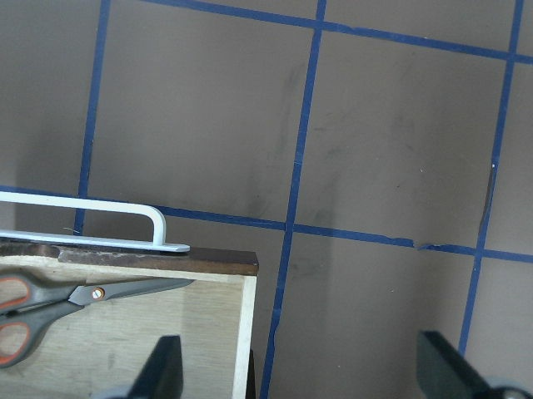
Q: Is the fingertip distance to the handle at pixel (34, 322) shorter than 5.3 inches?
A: no
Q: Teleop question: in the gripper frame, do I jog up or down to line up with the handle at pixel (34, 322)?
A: down
